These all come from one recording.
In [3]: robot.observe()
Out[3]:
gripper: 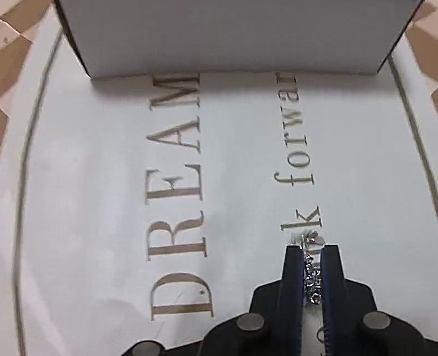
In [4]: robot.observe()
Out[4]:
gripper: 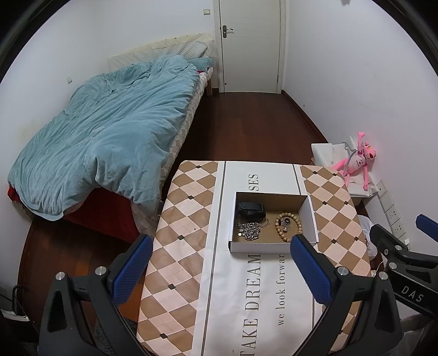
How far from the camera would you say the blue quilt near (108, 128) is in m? Approximately 0.426 m
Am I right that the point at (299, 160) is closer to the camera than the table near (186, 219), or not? No
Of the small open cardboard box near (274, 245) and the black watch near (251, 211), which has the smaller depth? The small open cardboard box
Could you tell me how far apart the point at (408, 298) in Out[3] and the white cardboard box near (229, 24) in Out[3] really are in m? Approximately 0.162 m
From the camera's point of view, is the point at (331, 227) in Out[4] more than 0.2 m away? Yes
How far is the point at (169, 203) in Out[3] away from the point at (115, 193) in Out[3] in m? Approximately 0.028 m
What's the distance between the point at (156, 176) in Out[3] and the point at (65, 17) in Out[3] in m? Approximately 0.093 m
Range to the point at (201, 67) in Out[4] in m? Approximately 1.435 m
